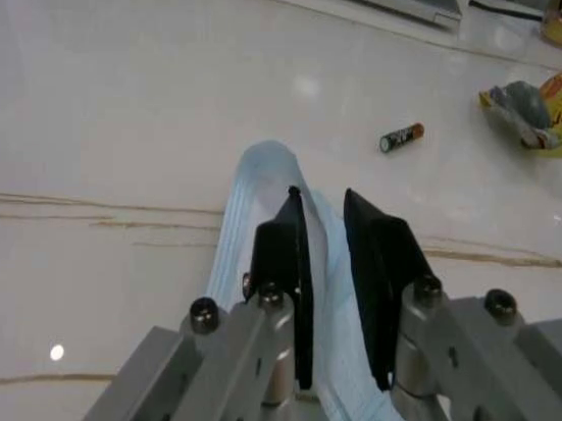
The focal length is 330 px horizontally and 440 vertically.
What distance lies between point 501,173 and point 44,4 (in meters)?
0.43

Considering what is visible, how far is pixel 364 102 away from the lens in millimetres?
293

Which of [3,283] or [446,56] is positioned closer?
[3,283]

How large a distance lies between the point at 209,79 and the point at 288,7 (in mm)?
181

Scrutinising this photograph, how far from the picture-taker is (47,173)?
0.19 meters

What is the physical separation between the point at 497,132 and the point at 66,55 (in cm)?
37.6

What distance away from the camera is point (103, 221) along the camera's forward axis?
0.18 meters

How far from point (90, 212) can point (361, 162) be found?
0.17 meters

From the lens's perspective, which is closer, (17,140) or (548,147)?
(17,140)

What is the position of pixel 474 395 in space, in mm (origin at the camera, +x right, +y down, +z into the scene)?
(38, 27, 64)

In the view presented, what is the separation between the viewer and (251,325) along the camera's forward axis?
0.243 feet

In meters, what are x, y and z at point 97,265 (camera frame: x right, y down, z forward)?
(-0.089, 0.020, 0.162)

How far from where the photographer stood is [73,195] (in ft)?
0.61

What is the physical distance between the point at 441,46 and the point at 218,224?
0.36 m

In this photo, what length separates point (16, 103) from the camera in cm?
22.6

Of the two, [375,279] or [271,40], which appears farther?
[271,40]

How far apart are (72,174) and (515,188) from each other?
1.005ft

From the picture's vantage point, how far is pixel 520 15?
536 mm

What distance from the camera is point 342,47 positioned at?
358mm

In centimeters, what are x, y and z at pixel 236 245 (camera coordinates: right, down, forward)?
(-2.2, 1.3, 16.6)

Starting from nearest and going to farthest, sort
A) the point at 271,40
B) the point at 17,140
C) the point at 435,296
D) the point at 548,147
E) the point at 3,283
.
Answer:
the point at 435,296
the point at 3,283
the point at 17,140
the point at 548,147
the point at 271,40

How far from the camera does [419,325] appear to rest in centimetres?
8.0

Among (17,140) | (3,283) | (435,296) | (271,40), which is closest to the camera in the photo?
(435,296)
